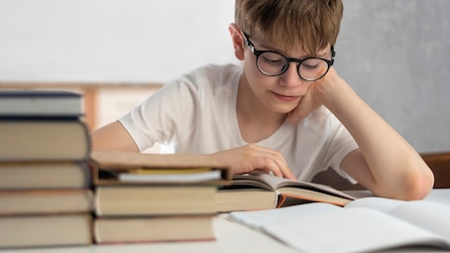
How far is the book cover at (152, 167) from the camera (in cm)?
165.2
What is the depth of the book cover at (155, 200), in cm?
164.9
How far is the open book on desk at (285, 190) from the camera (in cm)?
191.7
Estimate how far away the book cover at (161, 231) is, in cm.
165.7
